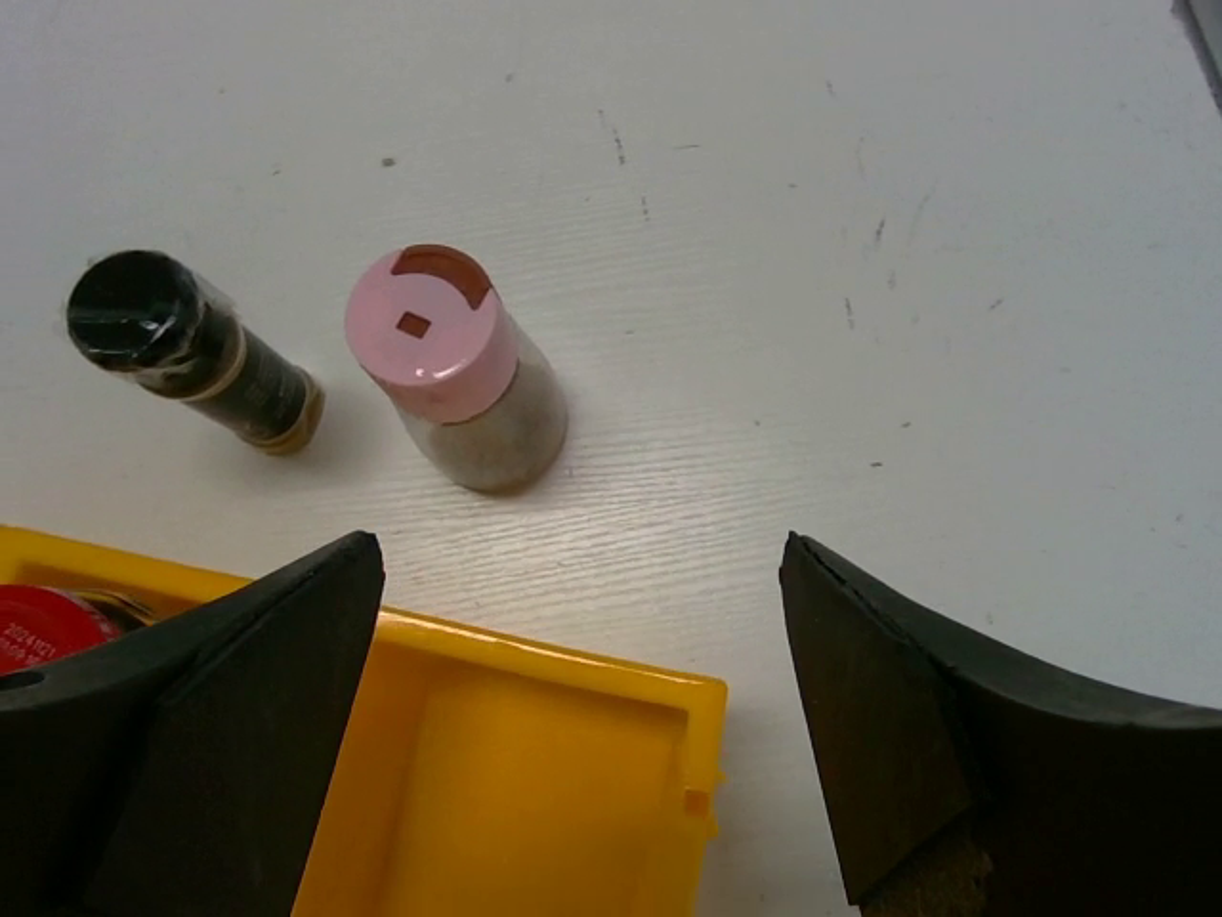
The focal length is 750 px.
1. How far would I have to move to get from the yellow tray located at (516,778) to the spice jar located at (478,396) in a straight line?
Roughly 15.1 centimetres
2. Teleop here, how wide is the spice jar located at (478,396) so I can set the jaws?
Roughly 4.6 centimetres
